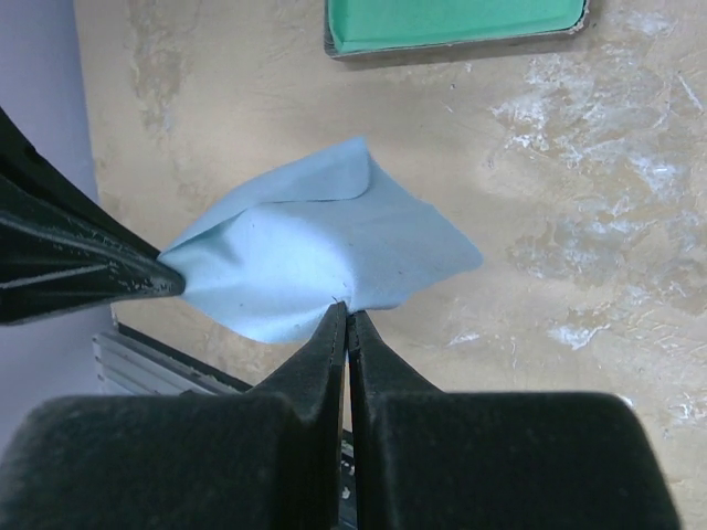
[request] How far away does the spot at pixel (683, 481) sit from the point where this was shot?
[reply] Approximately 24.5 cm.
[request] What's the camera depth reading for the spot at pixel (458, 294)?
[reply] I'd estimate 29.7 cm.
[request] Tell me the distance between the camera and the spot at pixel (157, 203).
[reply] It's 46.5 cm away.
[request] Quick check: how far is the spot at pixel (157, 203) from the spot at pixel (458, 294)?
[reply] Somewhere around 34.3 cm.
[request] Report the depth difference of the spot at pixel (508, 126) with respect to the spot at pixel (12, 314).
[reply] Close to 7.1 cm.
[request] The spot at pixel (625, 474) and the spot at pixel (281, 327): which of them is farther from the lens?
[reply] The more distant is the spot at pixel (281, 327).
